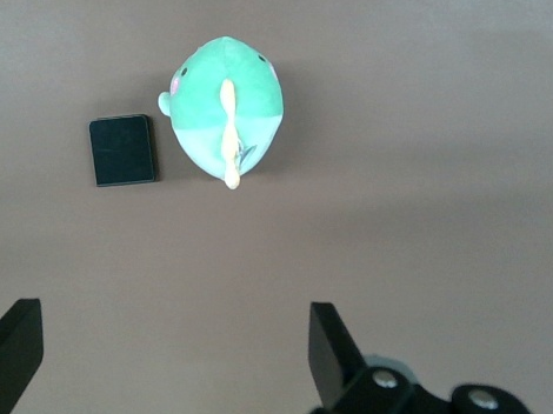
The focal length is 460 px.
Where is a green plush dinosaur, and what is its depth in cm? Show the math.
Pixel: (221, 104)
Endpoints: (186, 152), (266, 59)
Apparent size = √((266 - 186)² + (152 - 59)²) = 123 px
Physical size ≈ 10.8 cm
Depth = focal length × physical size / apparent size = 460 × 10.8 / 123 = 40.4 cm
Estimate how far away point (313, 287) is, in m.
0.591
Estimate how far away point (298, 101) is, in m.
0.557
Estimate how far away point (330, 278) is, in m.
0.588
